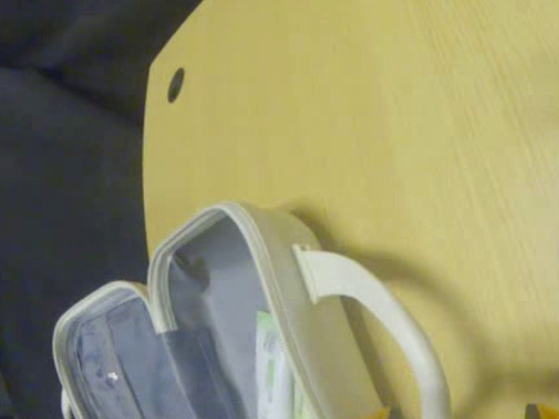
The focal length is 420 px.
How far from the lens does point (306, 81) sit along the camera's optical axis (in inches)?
9.37

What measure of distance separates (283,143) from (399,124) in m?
0.090

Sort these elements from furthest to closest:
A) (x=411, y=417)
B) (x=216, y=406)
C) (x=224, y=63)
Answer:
1. (x=224, y=63)
2. (x=216, y=406)
3. (x=411, y=417)

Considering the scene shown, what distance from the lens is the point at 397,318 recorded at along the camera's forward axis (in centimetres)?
12.5

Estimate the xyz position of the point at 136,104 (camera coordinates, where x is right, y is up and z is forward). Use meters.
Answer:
(-0.346, 0.260, 0.871)

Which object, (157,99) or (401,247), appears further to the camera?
(157,99)

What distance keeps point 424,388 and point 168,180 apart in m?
0.365

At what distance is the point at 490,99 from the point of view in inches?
5.47

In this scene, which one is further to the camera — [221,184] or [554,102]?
[221,184]

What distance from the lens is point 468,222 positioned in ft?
0.467

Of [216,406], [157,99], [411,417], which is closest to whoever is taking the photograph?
[411,417]

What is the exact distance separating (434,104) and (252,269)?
0.148m

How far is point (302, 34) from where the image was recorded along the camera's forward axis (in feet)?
0.830

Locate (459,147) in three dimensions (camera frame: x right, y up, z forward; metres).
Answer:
(0.069, 0.029, 0.148)

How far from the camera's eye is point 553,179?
11.6cm

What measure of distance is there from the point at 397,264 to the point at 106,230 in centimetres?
71.8

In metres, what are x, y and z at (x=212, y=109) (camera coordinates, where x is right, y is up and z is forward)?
(-0.064, 0.096, 0.349)

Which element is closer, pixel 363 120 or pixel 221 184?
pixel 363 120

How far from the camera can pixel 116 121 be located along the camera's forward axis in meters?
0.835

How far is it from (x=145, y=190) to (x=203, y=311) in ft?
0.897

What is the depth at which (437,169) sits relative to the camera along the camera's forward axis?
156 millimetres

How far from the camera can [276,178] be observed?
251 millimetres

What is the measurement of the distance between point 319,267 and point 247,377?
0.136 meters
